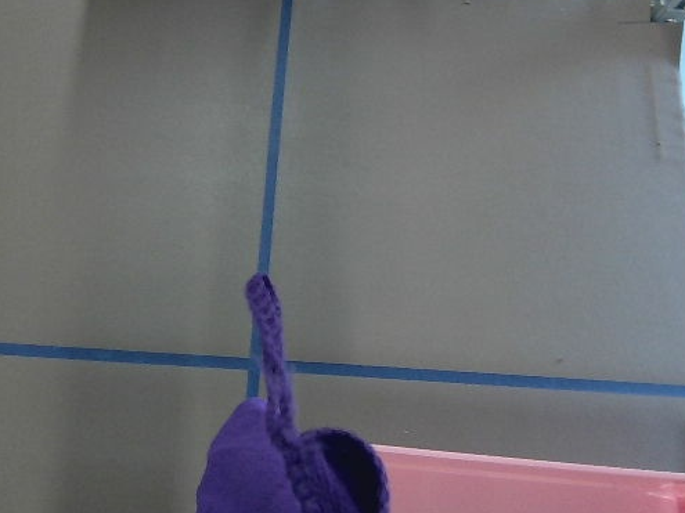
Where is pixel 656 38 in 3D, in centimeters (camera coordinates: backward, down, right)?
(-67.1, -22.2, 31.8)

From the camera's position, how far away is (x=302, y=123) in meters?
0.59

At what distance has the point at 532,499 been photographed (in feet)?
1.69

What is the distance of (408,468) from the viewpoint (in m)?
0.51

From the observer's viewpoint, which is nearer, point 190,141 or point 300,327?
point 300,327

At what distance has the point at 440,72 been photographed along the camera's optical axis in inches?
24.74

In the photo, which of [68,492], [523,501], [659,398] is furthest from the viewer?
[659,398]

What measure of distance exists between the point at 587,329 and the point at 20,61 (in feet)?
1.85

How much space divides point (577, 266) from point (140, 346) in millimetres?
387

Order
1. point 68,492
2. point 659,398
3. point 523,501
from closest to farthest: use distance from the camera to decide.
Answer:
point 68,492, point 523,501, point 659,398

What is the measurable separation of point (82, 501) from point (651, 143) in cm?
59.7

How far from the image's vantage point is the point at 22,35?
58.5 centimetres

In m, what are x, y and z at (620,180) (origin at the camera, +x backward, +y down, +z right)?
(-0.617, -0.071, 0.260)

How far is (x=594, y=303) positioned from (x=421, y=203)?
17.5 cm

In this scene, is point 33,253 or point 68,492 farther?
point 33,253

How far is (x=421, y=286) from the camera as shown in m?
0.56

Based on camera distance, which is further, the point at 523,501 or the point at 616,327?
the point at 616,327

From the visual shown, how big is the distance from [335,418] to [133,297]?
195mm

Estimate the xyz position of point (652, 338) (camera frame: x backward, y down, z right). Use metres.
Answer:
(-0.574, 0.072, 0.271)

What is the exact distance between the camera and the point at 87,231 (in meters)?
0.54

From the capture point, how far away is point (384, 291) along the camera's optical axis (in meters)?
0.56

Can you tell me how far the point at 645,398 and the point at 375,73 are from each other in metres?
0.38

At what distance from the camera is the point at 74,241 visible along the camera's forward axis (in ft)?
1.75
